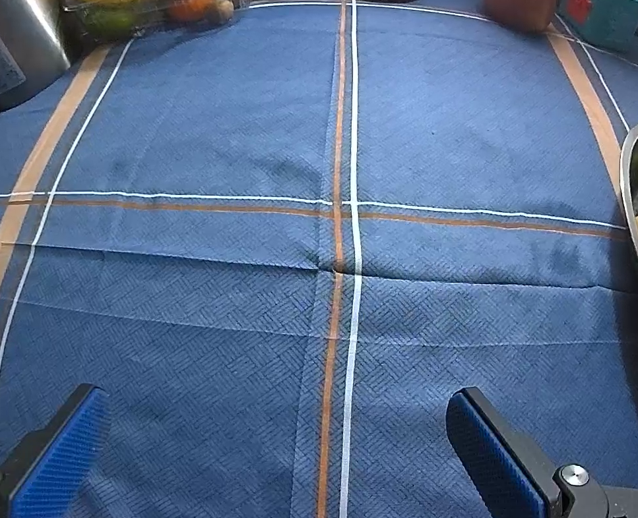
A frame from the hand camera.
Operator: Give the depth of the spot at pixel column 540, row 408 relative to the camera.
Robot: 6.8 inches
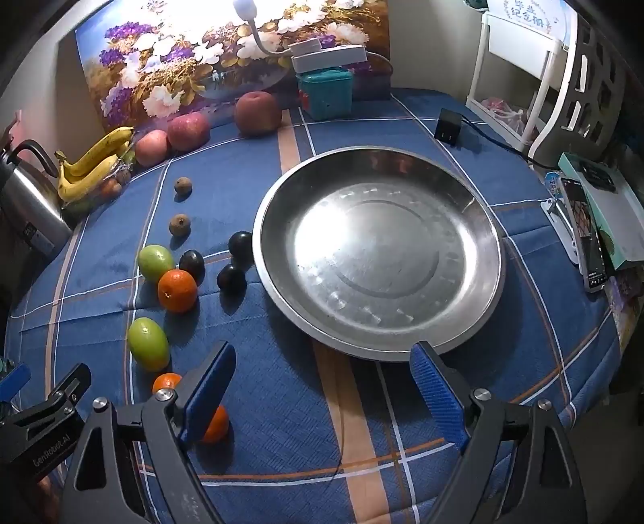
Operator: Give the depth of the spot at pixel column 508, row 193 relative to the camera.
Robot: 10.3 inches
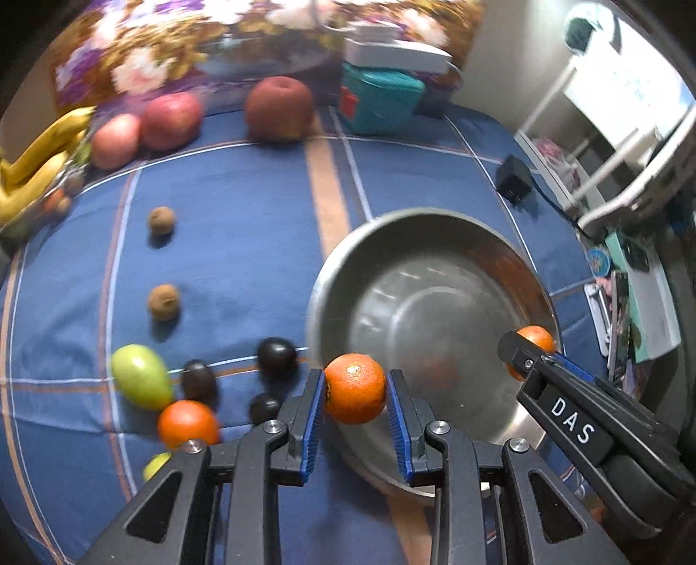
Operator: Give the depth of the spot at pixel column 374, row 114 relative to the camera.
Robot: 9.7 inches
